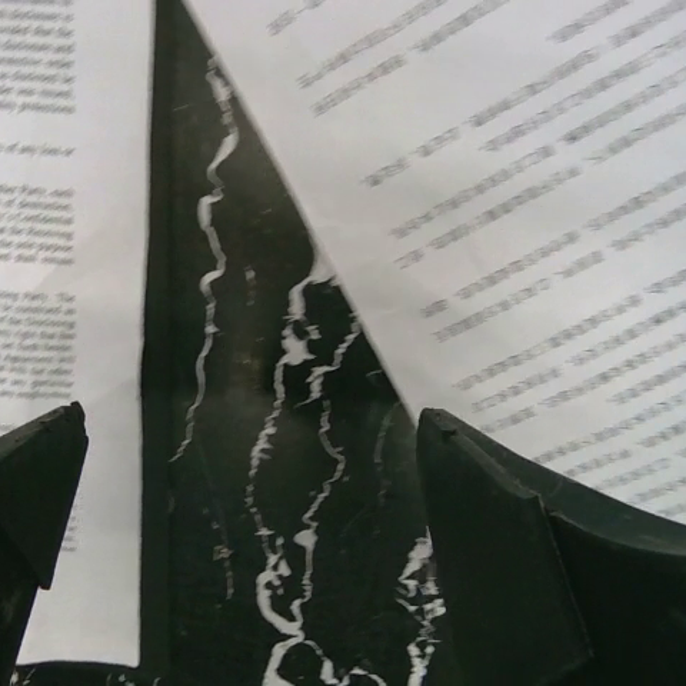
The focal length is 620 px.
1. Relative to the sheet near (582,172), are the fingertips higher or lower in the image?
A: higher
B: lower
B
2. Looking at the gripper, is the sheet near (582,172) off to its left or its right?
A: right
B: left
A
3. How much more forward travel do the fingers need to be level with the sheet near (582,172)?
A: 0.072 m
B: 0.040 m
A
